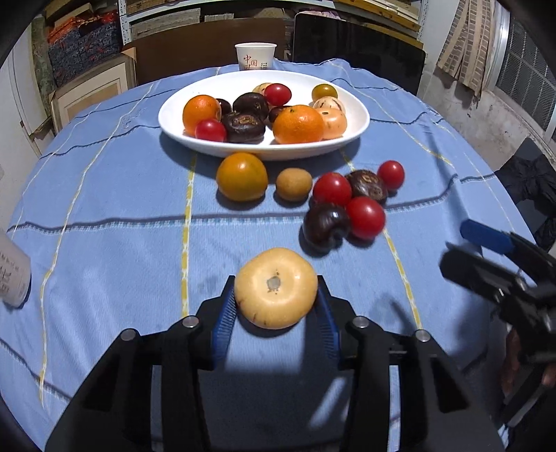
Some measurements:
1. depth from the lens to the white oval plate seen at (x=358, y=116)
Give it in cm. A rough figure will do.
About 22 centimeters.
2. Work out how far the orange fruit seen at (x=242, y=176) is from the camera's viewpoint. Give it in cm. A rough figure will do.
About 14 centimeters.
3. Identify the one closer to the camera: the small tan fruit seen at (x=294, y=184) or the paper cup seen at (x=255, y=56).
The small tan fruit.
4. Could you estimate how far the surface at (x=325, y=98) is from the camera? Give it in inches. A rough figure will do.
About 8 inches.
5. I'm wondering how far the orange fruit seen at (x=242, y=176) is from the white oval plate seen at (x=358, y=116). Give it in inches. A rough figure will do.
About 7 inches.
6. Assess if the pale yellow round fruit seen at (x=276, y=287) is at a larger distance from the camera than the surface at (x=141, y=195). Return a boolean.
False
